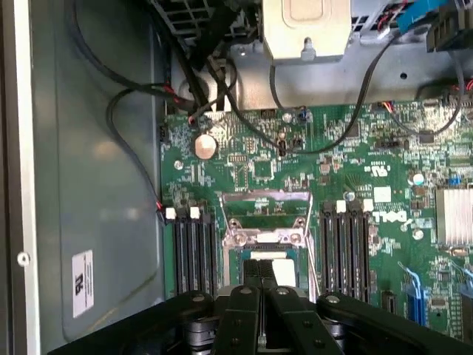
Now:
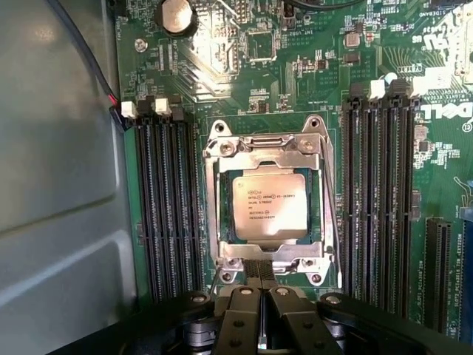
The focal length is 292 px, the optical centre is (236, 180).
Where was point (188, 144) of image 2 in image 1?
[211, 236]
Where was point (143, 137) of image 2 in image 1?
[178, 229]
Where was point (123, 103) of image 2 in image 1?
[167, 208]
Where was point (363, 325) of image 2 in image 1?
on the gripper
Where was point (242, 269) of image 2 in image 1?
hidden
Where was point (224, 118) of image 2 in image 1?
[236, 217]
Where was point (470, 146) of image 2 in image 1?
[407, 241]
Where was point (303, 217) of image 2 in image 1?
hidden
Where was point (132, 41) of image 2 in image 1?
[172, 161]
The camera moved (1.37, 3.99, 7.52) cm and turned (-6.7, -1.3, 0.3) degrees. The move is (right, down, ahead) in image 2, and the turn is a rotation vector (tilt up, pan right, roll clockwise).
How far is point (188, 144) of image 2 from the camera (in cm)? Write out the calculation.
Same point in image 1: (211, 236)
Lens distortion: small
Corrected for the turn = (211, 236) rotated by (6.7, 1.3, -0.3) degrees = (218, 201)
Shift in y = 201 - 144 = 57 px
Pixels from centre = 201 - 180 = 21 px
Depth = (focal length × move down - pixels from centre × move ahead) / shift = (292 × 3.99 - 21 × 7.52) / 57 = (1165.08 - 157.92) / 57 = 1007.16 / 57 = 17.7 cm
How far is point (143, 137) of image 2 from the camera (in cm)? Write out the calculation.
Same point in image 1: (178, 229)
Lens distortion: small
Corrected for the turn = (178, 229) rotated by (6.7, 1.3, -0.3) degrees = (186, 195)
Shift in y = 195 - 137 = 58 px
Pixels from centre = 195 - 180 = 15 px
Depth = (focal length × move down - pixels from centre × move ahead) / shift = (292 × 3.99 - 15 × 7.52) / 58 = (1165.08 - 112.8) / 58 = 1052.28 / 58 = 18.1 cm
